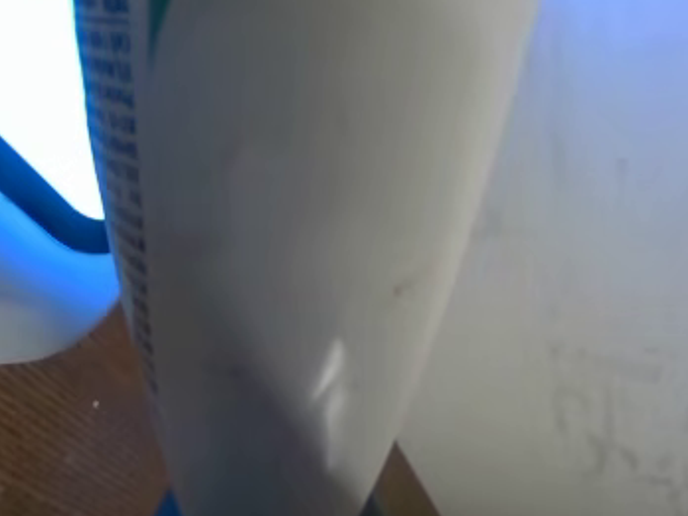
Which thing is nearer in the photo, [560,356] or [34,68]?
[34,68]

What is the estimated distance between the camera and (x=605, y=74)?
0.615 ft

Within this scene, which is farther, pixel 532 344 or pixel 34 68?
pixel 532 344

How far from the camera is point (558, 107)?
200 mm

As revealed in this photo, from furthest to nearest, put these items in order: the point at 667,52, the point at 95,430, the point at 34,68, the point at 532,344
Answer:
the point at 532,344 → the point at 95,430 → the point at 667,52 → the point at 34,68

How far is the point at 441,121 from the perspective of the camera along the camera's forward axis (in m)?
0.06

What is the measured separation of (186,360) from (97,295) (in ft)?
0.22

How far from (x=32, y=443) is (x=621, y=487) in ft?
1.15

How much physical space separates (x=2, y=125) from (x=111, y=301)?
0.04 metres

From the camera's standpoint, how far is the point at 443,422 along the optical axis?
0.41m

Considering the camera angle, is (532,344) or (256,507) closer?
(256,507)

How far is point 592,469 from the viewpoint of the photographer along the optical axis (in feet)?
1.30

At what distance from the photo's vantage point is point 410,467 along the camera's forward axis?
0.50 meters

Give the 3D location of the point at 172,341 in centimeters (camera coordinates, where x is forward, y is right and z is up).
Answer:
(5.9, -1.6, -0.8)

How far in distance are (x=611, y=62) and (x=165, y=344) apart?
0.538 feet

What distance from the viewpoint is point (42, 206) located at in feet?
0.34

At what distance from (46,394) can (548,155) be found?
17.4cm

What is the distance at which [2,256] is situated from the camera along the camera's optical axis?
0.329ft

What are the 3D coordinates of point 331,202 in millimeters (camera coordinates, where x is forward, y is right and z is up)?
(53, -1, 5)

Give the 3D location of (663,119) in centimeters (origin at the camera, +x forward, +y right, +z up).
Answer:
(19.4, 8.9, 3.9)

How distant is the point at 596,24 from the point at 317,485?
0.16 metres

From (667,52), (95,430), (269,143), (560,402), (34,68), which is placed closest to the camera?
(269,143)

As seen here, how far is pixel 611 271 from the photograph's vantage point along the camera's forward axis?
252mm
